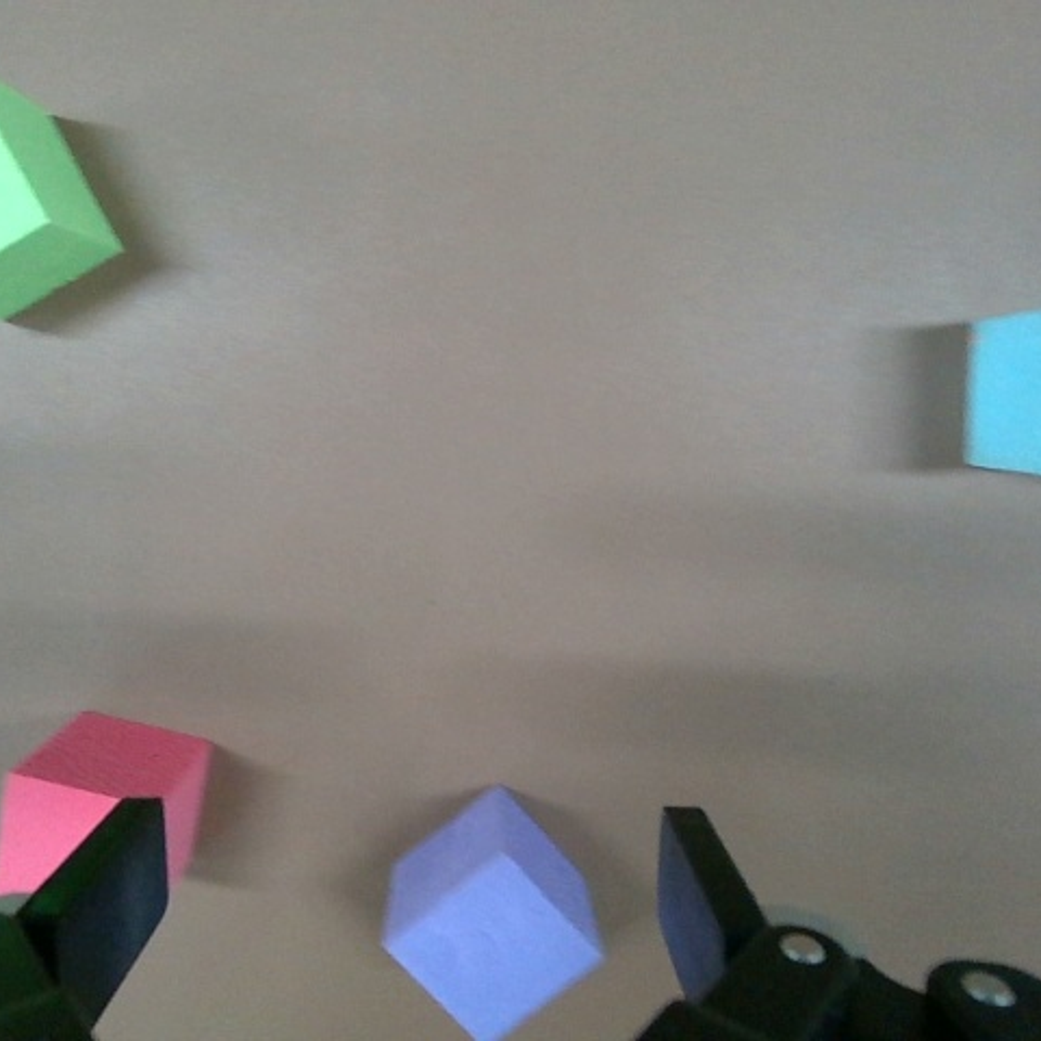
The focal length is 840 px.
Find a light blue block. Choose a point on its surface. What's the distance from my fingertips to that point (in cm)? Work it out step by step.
Where the fingertips would meet: pixel (413, 847), depth ≈ 16.4 cm
Light blue block: pixel (491, 927), depth ≈ 32.1 cm
Forward = object depth − fingertip depth = 32.1 − 16.4 = 15.7 cm
Right of the fingertips ≈ 2.0 cm
Down from the fingertips ≈ 9.0 cm
Straight-line distance = √(forward² + right² + down²) = √(15.7² + 2.0² + 9.0²) = 18.2 cm
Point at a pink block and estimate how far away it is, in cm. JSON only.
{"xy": [100, 760], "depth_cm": 34.2}
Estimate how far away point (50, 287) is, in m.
0.339
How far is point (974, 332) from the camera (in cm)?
33.9
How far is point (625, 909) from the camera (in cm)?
38.4
